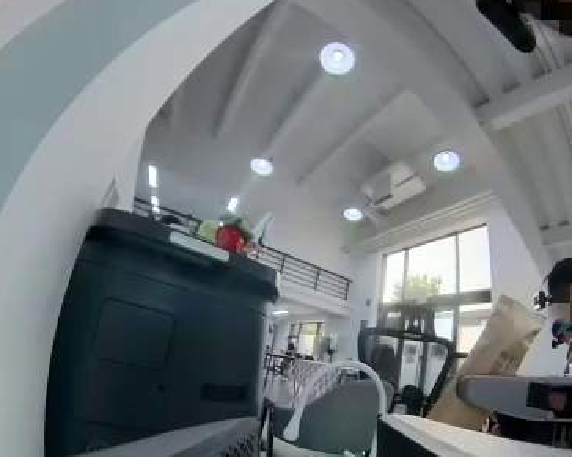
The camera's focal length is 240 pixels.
Order the point at (269, 236) and the point at (231, 365) by distance to the camera: which is closest?
[A] the point at (231, 365)
[B] the point at (269, 236)
A

Quick sanity check: the point at (349, 173) more than 3 m out from the camera?
[A] Yes
[B] No
A

For the log: distance between the point at (451, 294) and the point at (349, 173)?
[A] 4.01 m
[B] 11.87 m
[C] 2.33 m
[D] 6.90 m
A

Distance of the point at (451, 294) from the lens?
[A] 4.59 m
[B] 7.31 m
A

Work out how far the point at (176, 267) is from the camera's viewpoint.
[A] 0.30 m
[B] 0.17 m
[C] 0.51 m
C

Which of the point at (277, 187) and the point at (492, 116) is at the front, depth-wise?
[A] the point at (277, 187)
[B] the point at (492, 116)
B

How far is the point at (269, 236) to the point at (231, 365)?
[A] 6.20 m
[B] 10.96 m
A

